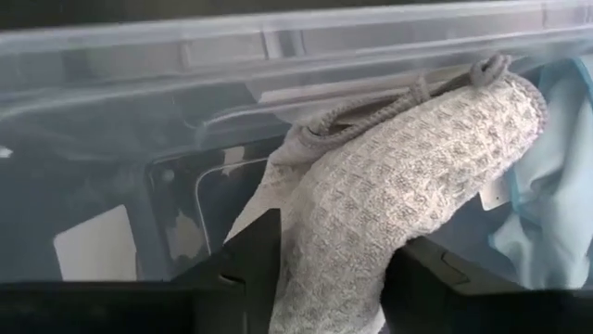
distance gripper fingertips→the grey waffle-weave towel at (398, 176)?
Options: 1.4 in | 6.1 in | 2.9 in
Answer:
1.4 in
